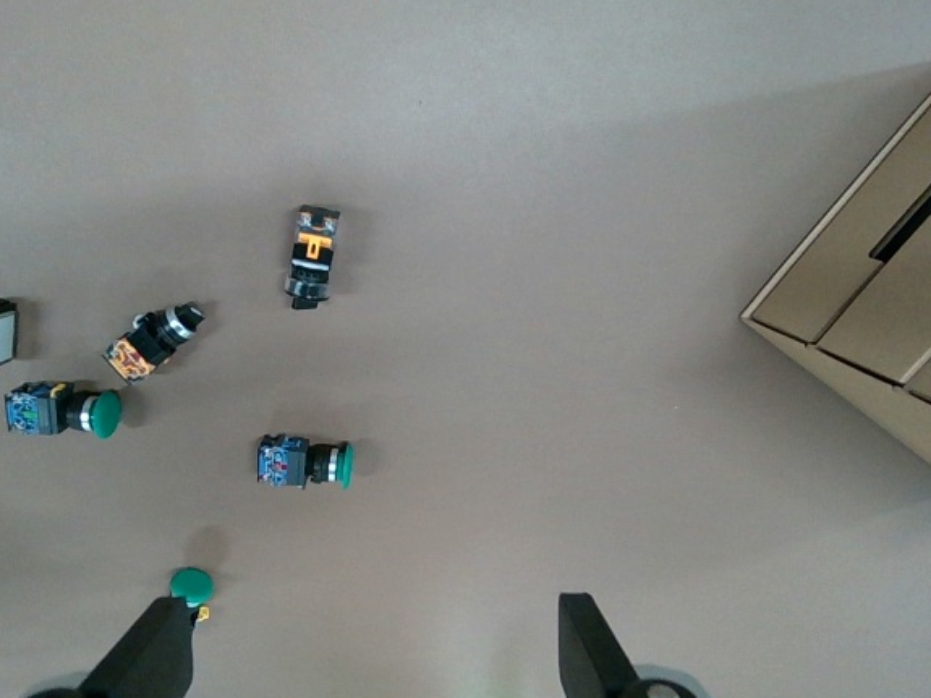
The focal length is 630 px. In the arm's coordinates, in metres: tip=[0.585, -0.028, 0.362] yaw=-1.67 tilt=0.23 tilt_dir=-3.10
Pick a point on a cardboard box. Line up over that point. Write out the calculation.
Cardboard box: at (867, 324)
Going straight down, the gripper lands at: (383, 300)
Gap right in the picture ~ 0.320 m
Gap up in the picture ~ 0.003 m
Picture right, in the arm's axes = (cos(yaw), sin(yaw)) = (cos(-1.67), sin(-1.67)) = (-0.099, -0.995)
Picture up, in the arm's axes = (-sin(yaw), cos(yaw)) = (0.995, -0.099)
Move = gap right * picture right + gap up * picture up = 0.320 * (-0.099, -0.995) + 0.003 * (0.995, -0.099) = (-0.029, -0.319) m
Goal = tip + move = (0.585, -0.028) + (-0.029, -0.319) = (0.556, -0.347) m
Length of the move = sqrt((-0.029)**2 + (-0.319)**2) = 0.320 m
Lined up already (within 0.02 m)? 0.320 >= 0.02, so no
